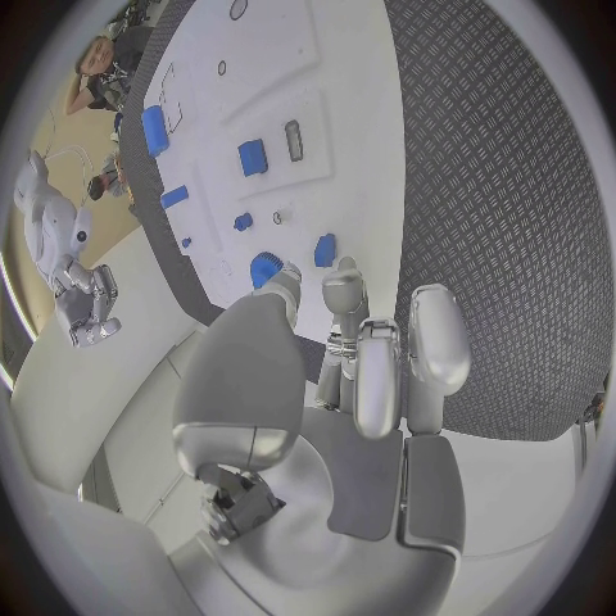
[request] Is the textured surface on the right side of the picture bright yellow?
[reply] No, it is dark grey.
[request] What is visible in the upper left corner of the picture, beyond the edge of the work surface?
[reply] A person with dark hair.
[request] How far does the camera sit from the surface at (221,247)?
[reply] 0.223 metres
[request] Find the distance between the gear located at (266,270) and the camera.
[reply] 0.182 metres
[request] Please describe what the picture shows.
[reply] A fisheye view shows a grey and white robotic hand reaching over a white board with blue parts on a dark textured surface, with another robotic arm and people in the background.
